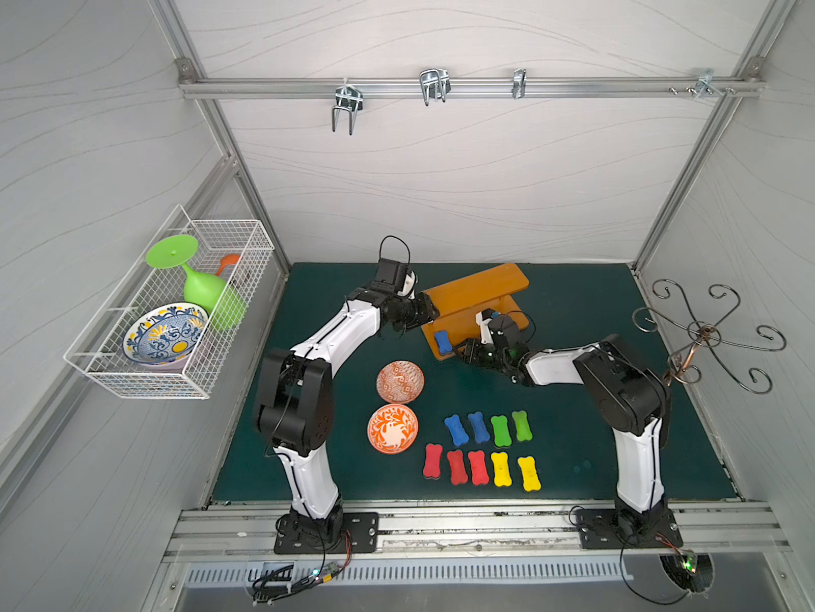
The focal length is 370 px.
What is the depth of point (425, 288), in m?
0.981
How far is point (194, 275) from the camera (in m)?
0.625
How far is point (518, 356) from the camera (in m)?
0.824
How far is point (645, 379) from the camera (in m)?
0.565
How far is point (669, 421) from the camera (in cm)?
89.0
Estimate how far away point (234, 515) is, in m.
0.785
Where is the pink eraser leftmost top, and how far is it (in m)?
(432, 468), 0.822 m
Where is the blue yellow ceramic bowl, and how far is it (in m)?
(167, 335), 0.639 m
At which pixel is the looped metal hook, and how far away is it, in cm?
(435, 83), 78.2 cm
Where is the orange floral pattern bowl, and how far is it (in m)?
(392, 429), 0.880 m
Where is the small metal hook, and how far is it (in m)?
(518, 88), 0.792 m
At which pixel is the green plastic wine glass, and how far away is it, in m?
(211, 297), 0.642 m
